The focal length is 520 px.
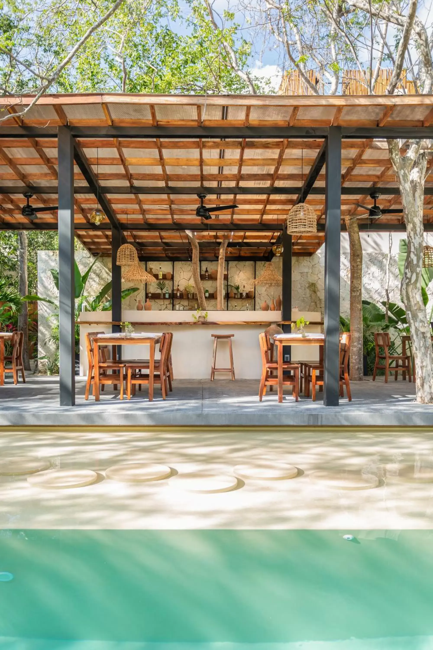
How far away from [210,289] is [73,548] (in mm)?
12673

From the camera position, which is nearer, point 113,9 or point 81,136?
point 113,9

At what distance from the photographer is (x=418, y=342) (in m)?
6.77

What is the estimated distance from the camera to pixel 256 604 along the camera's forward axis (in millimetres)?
2240

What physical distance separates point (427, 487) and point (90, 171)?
6.59m

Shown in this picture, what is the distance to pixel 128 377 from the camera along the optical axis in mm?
7000

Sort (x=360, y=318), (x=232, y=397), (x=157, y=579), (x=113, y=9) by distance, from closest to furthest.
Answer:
(x=157, y=579) < (x=113, y=9) < (x=232, y=397) < (x=360, y=318)

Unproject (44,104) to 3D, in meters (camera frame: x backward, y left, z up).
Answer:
(-5.75, 1.89, 2.42)

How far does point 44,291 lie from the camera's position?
13.6 m

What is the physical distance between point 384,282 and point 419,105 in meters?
8.20

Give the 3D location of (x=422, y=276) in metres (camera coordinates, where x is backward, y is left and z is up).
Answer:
(-11.41, -4.49, 1.06)

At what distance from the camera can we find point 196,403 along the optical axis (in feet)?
21.9

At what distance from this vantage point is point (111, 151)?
768cm

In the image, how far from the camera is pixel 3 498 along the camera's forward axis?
138 inches

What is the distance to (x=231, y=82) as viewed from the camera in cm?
1630

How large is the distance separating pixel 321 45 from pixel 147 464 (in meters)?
9.95

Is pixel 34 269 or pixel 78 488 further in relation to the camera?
pixel 34 269

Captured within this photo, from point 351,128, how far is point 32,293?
39.9ft

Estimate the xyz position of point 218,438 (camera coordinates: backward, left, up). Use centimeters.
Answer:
(-554, -3, -120)

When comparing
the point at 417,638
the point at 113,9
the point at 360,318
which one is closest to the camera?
the point at 417,638

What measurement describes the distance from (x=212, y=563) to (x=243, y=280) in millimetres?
13115

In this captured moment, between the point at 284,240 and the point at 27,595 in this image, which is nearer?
the point at 27,595

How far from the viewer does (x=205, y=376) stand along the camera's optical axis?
10516mm
